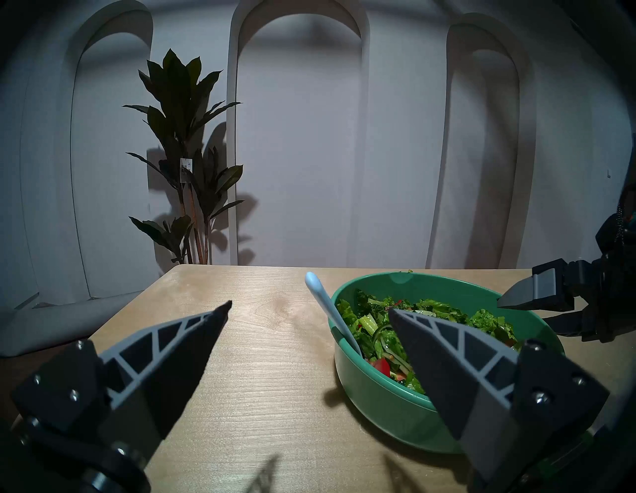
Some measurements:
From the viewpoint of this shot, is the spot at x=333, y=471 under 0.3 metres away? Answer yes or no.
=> yes
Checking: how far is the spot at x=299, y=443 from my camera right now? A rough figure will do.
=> 0.2 metres
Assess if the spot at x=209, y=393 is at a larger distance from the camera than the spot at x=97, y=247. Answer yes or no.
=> no
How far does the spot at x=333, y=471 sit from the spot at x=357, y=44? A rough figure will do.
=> 1.9 metres
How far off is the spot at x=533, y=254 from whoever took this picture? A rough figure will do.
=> 1.7 metres
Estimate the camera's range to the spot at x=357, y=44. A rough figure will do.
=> 1.4 metres
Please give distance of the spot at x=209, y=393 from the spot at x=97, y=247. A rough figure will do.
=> 2.1 metres
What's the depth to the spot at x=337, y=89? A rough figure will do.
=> 1.5 metres
